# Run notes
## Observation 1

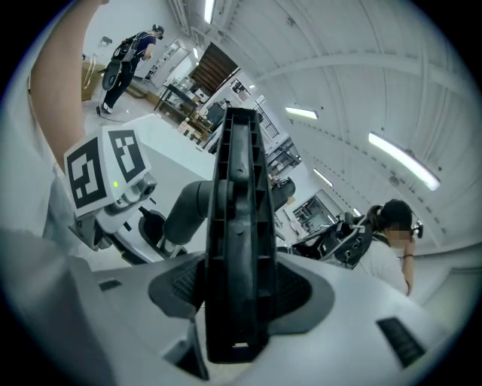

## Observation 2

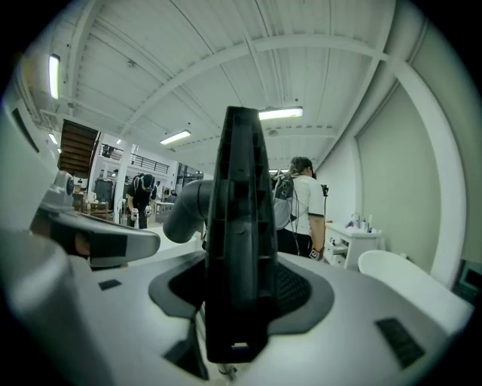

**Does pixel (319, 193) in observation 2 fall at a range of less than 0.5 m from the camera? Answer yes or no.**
No

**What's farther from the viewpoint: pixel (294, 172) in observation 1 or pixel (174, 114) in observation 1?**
Pixel (294, 172) in observation 1

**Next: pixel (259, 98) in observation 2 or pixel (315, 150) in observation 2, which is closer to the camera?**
Pixel (259, 98) in observation 2

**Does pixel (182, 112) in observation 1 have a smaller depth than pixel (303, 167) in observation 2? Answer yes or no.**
No

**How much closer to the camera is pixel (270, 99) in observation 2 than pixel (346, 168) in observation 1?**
1.04 m

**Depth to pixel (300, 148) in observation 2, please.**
Around 3.28 m

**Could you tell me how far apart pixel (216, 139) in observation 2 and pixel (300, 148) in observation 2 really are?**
Around 2.63 m

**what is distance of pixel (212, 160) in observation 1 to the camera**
Around 1.48 m

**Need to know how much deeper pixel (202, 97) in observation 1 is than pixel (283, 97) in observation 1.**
Around 0.43 m

